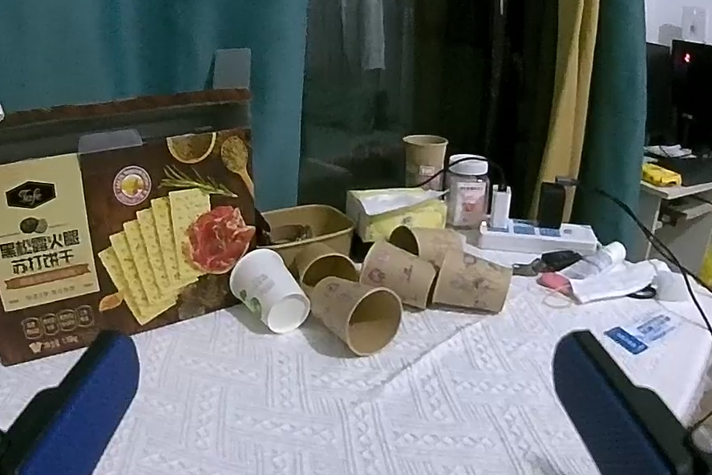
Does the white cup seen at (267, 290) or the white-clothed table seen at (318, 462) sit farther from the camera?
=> That's the white cup.
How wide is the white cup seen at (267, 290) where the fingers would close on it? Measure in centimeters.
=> Somewhere near 6.4 cm.
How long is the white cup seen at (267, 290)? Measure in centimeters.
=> I'd put the white cup seen at (267, 290) at 10.3 cm.
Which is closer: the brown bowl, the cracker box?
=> Should be the cracker box.
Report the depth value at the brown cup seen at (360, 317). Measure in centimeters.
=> 52.3 cm.
